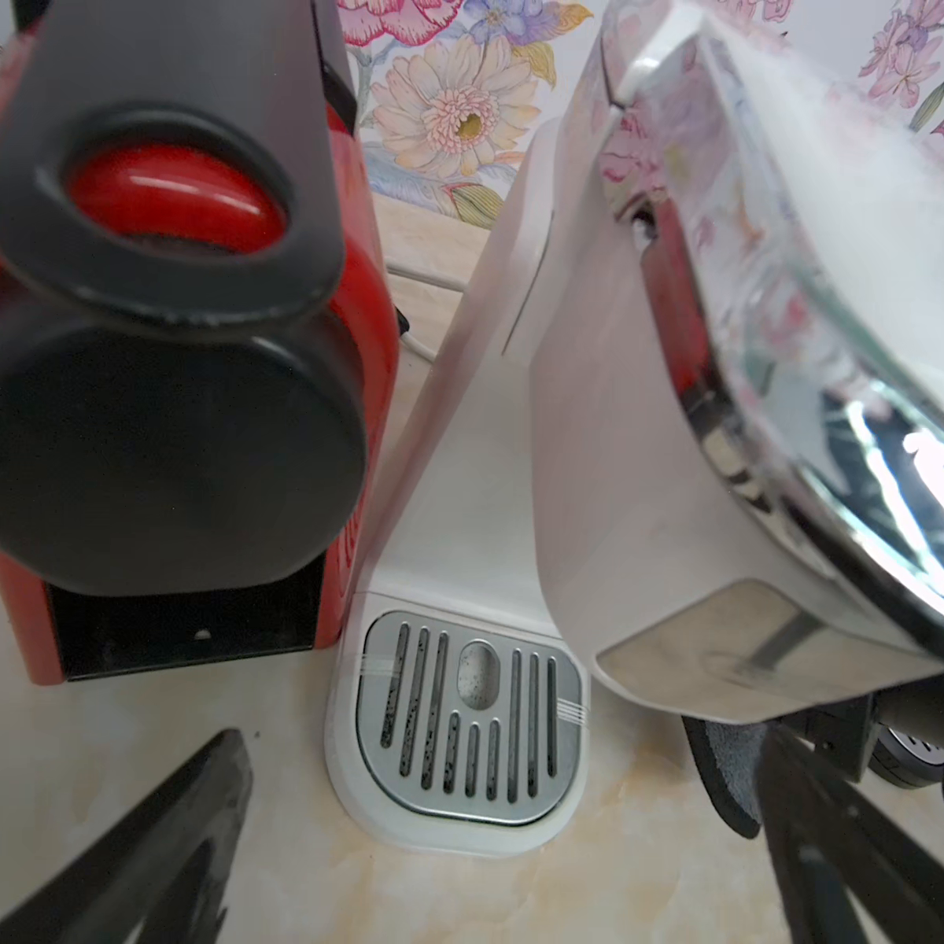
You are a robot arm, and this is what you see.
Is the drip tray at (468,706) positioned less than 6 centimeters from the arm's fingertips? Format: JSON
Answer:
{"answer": false}
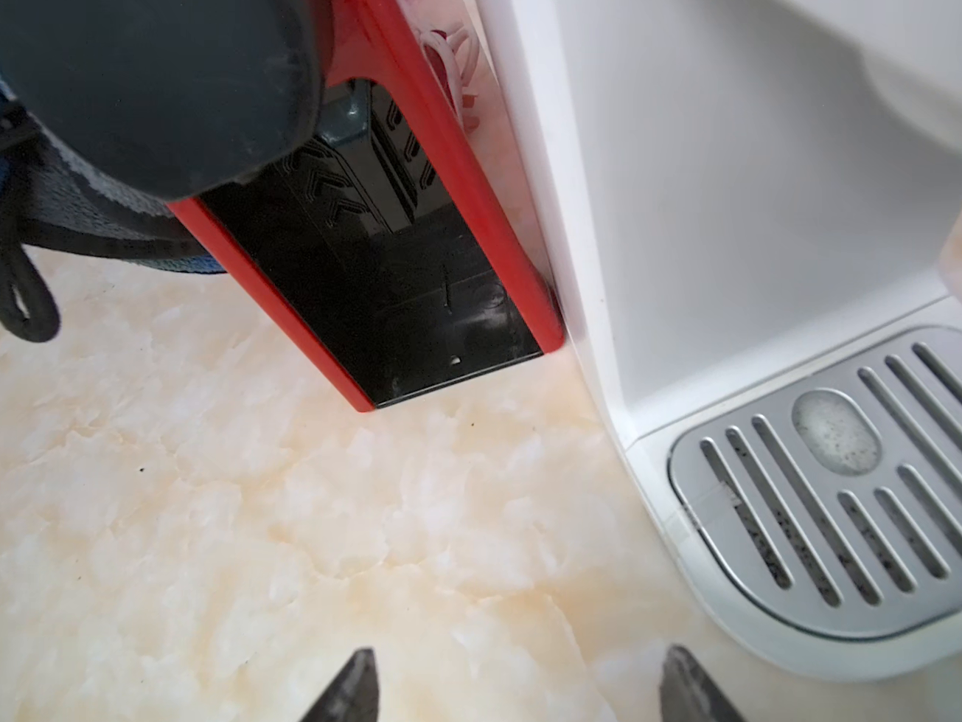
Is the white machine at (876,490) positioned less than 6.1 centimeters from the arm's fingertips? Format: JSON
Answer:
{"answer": false}
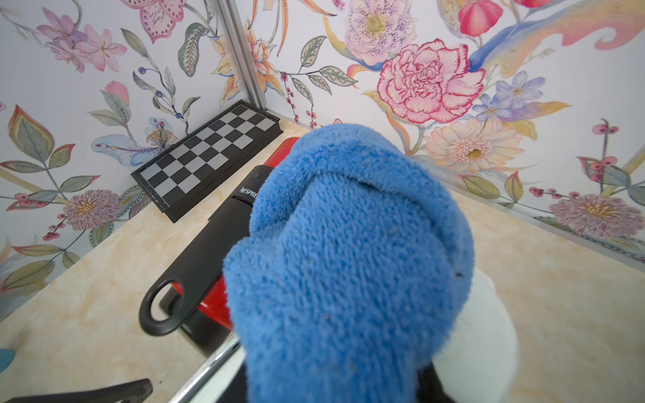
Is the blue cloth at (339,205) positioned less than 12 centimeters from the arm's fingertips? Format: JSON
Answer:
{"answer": true}
